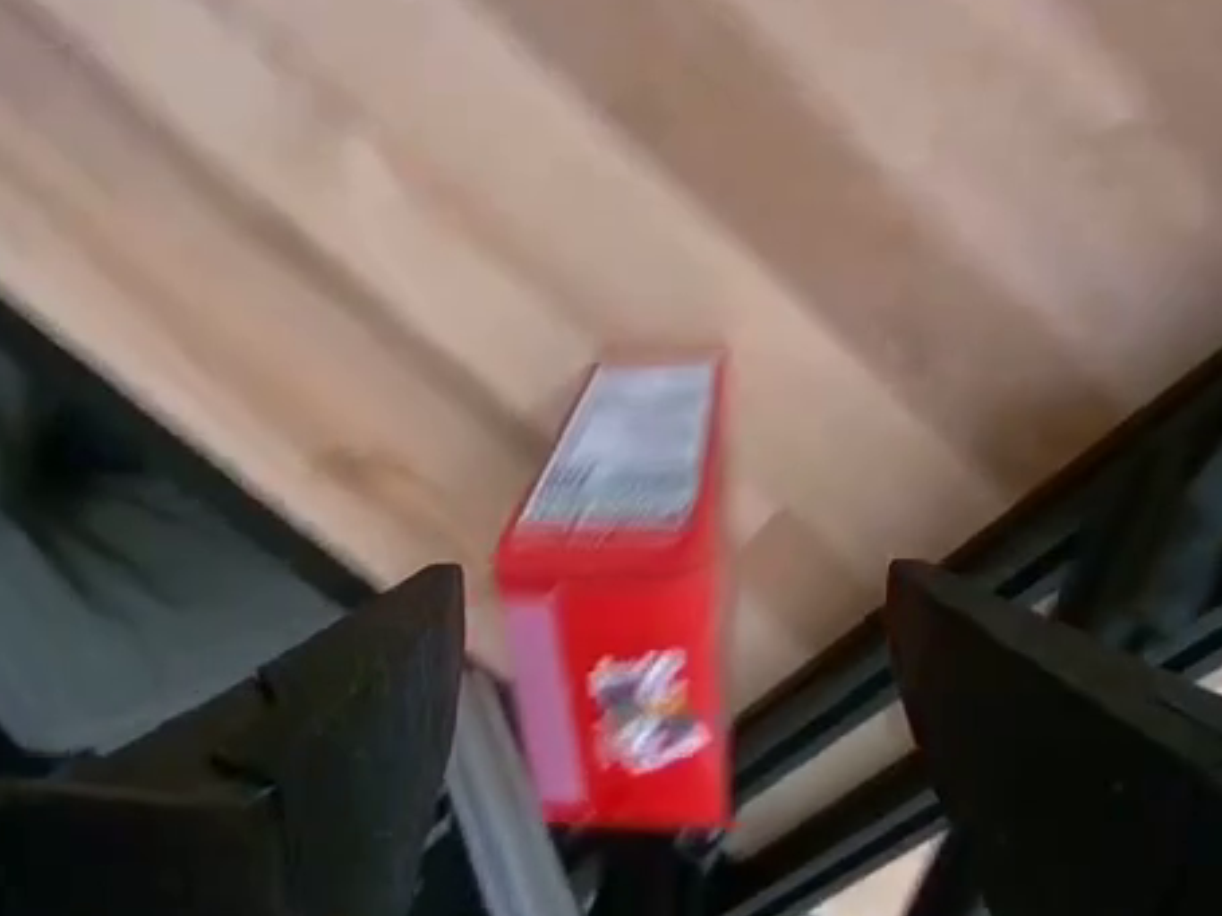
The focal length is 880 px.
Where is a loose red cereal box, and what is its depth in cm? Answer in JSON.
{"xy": [621, 594], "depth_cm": 17.2}
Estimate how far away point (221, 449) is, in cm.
32.4
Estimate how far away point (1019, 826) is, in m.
0.078
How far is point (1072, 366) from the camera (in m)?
0.258
